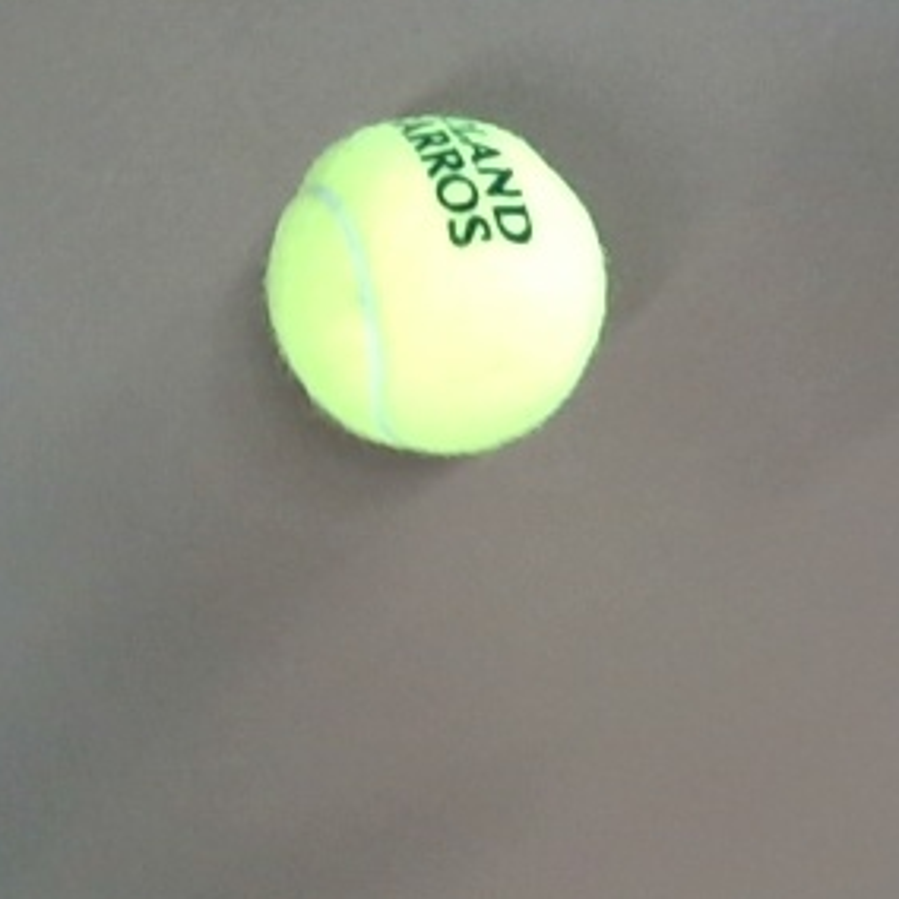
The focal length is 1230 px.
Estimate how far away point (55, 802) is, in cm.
30.9
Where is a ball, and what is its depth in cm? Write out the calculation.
Position in the image: (435, 289)
Edge pixels: (287, 210), (590, 361)
Apparent size = √((590 - 287)² + (361 - 210)²) = 339 px
Physical size ≈ 6.6 cm
Depth = focal length · physical size / apparent size = 1230 · 6.6 / 339 = 23.9 cm
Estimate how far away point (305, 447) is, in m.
0.291
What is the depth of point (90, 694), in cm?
30.1
